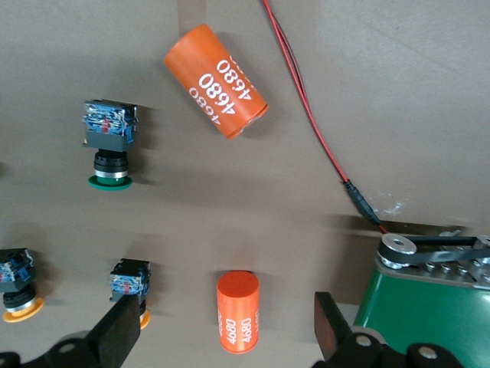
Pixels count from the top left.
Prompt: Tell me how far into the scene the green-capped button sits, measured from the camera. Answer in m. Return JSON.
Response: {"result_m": 0.259}

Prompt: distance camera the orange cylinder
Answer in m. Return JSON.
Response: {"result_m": 0.306}

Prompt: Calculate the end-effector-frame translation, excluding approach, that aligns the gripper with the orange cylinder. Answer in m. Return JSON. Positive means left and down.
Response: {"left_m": -0.002, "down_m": 0.078}

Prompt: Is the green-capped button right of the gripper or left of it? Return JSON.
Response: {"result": "left"}

